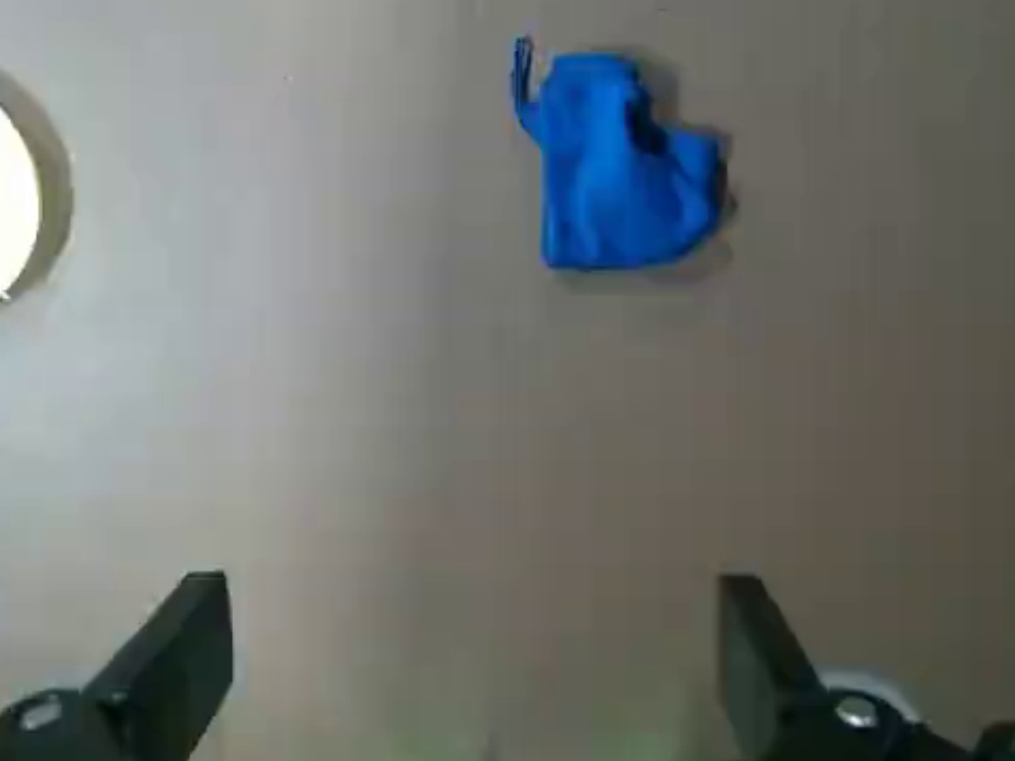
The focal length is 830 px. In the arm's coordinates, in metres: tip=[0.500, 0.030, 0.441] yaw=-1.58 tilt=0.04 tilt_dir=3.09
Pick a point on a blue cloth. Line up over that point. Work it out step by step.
Blue cloth: at (630, 184)
Going straight down, the gripper lands at: (516, 276)
Offset right in the picture ≈ 0.076 m
Offset up in the picture ≈ 0.065 m
Picture right, in the arm's axes = (cos(yaw), sin(yaw)) = (cos(-1.58), sin(-1.58)) = (-0.009, -1.000)
Picture up, in the arm's axes = (-sin(yaw), cos(yaw)) = (1.000, -0.009)
Move = offset right × picture right + offset up × picture up = 0.076 × (-0.009, -1.000) + 0.065 × (1.000, -0.009) = (0.064, -0.077) m
Goal = tip + move = (0.500, 0.030) + (0.064, -0.077) = (0.564, -0.047) m
Length of the move = √(0.064² + (-0.077)²) = 0.100 m
Lined up to begin with (within 0.02 m)? 0.100 ≥ 0.02, so no
